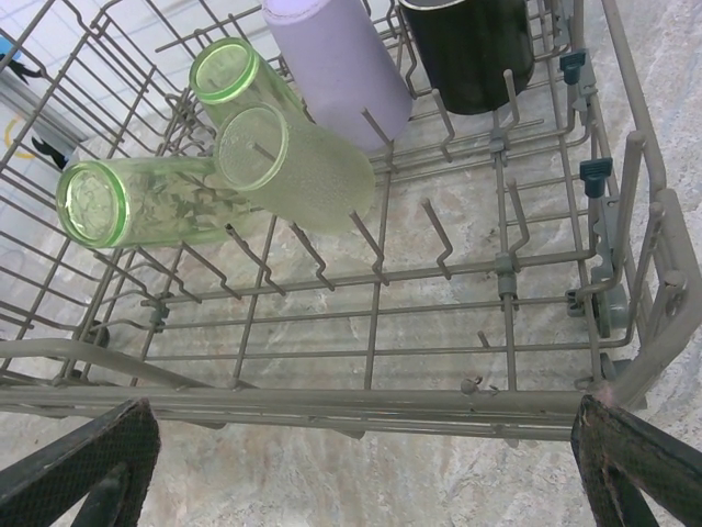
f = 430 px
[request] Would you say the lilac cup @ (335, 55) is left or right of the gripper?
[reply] left
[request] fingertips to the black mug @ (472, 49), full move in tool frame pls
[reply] right: 0.073 m; up: 0.077 m; forward: 0.251 m
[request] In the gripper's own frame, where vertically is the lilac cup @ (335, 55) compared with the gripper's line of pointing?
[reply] up: 0.073 m
